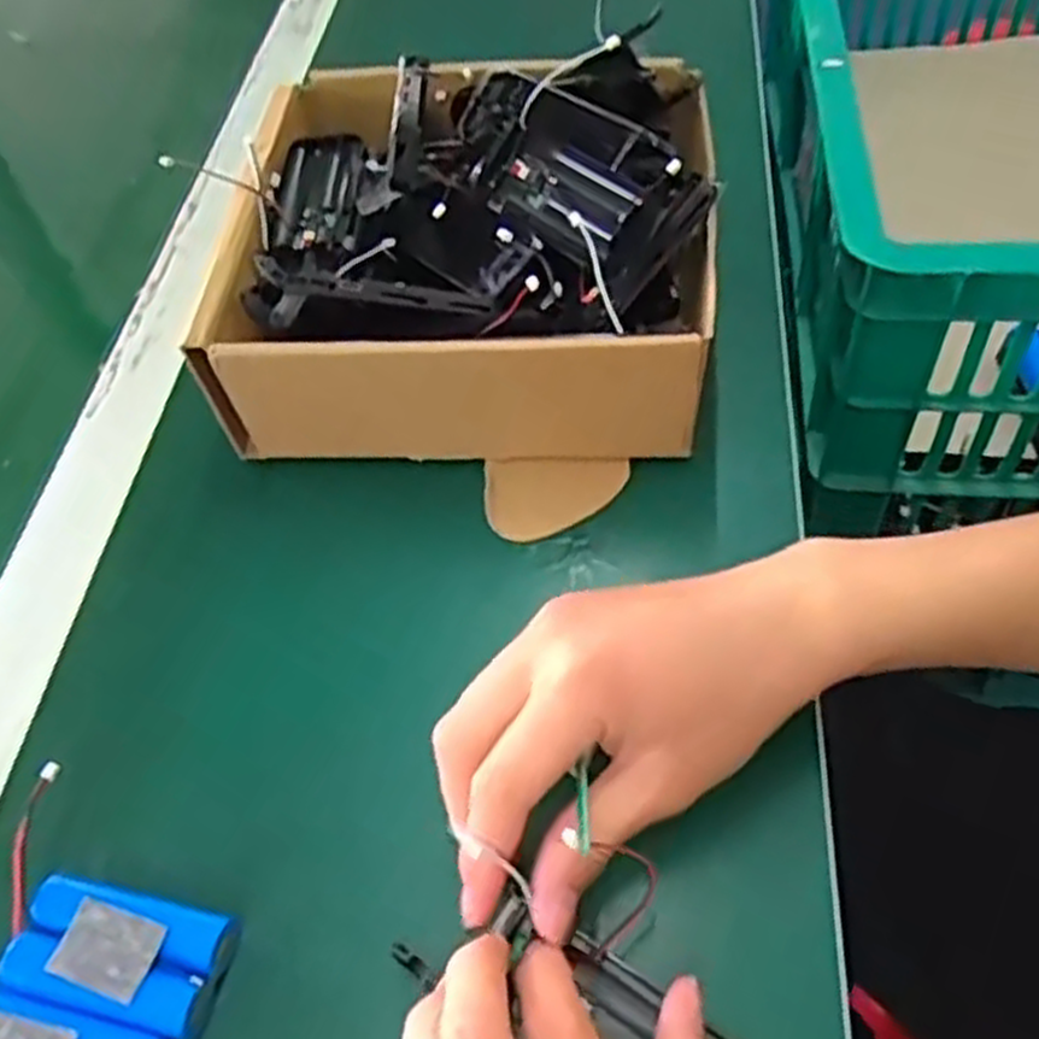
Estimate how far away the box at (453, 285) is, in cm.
44.7
